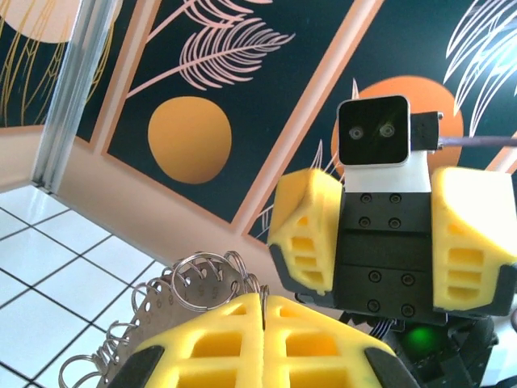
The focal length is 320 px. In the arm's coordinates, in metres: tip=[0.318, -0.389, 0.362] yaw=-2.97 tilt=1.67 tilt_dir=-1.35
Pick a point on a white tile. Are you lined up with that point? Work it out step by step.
White tile: at (38, 327)
Where the gripper would land, going straight down: below the picture
Gap right in the picture ≈ -0.151 m
Gap up in the picture ≈ 0.251 m
Picture right, in the arm's axes = (cos(yaw), sin(yaw)) = (cos(-2.97), sin(-2.97)) = (-0.985, -0.171)
Picture up, in the arm's axes = (-sin(yaw), cos(yaw)) = (0.171, -0.985)
Move = gap right · picture right + gap up · picture up = -0.151 · (-0.985, -0.171) + 0.251 · (0.171, -0.985) = (0.192, -0.221) m
New position = tip + move = (0.318, -0.389) + (0.192, -0.221) = (0.510, -0.610) m
Distance to move = √(0.192² + (-0.221)²) = 0.293 m
Lined up (within 0.02 m)? 0.293 ≥ 0.02, so no
